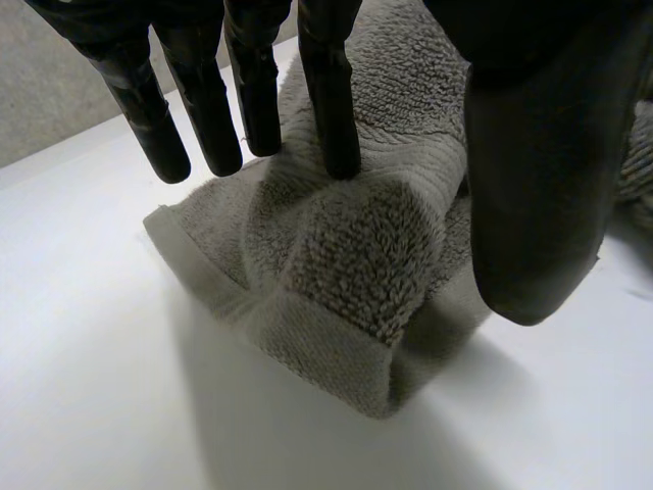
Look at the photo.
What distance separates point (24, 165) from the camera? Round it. Approx. 55 centimetres
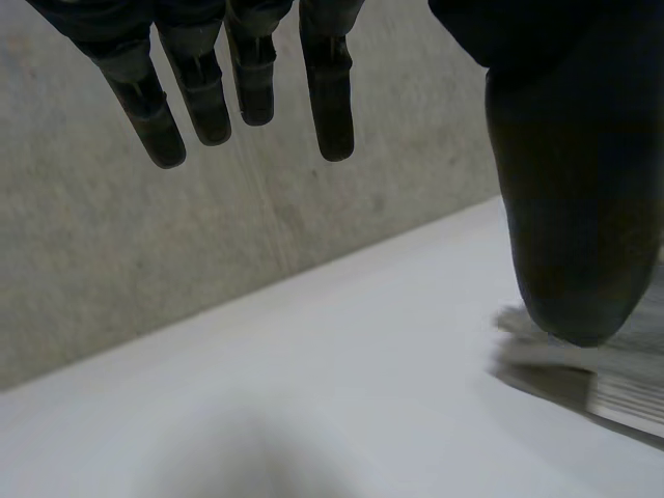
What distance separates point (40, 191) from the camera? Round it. Approx. 53 centimetres
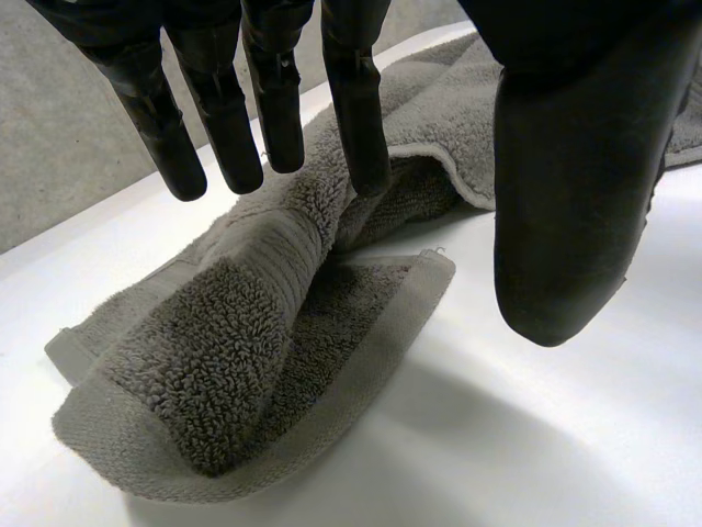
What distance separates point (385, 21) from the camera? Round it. Approx. 89 centimetres
